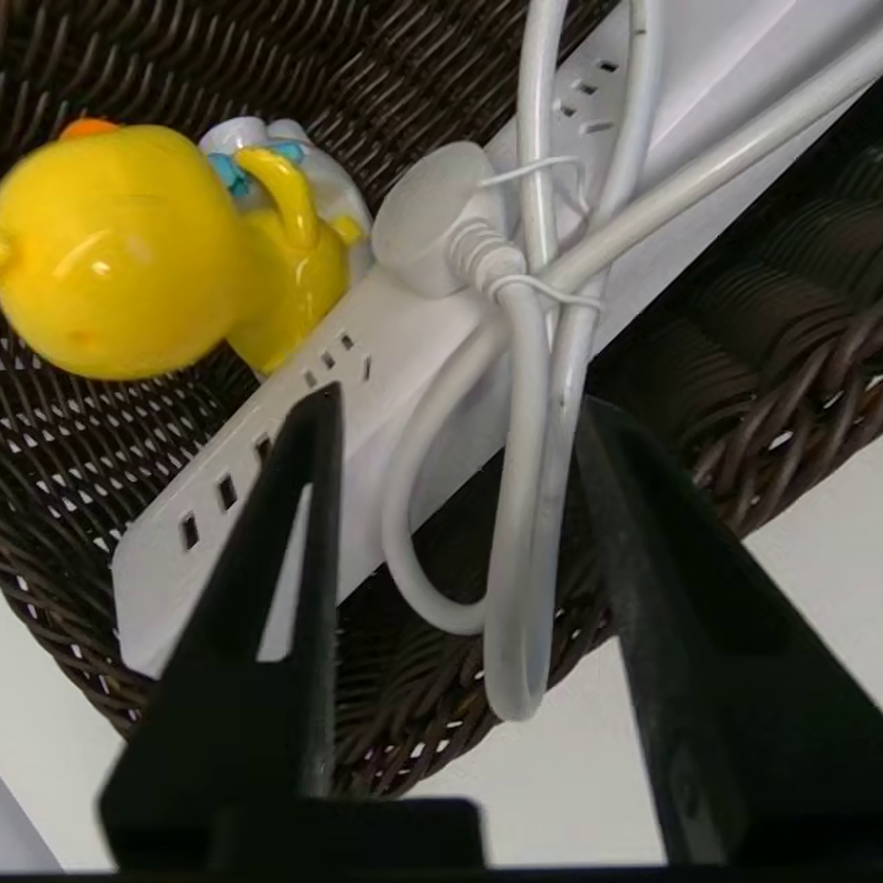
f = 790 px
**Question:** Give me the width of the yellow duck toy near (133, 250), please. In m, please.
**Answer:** Around 0.072 meters, I'd say.

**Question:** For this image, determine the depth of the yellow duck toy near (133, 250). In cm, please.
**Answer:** Estimated at 15.7 centimeters.

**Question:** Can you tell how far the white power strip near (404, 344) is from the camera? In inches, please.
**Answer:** I'd say 6.6 inches.

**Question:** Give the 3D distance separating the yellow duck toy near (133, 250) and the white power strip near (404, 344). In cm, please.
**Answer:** 5.8 centimeters

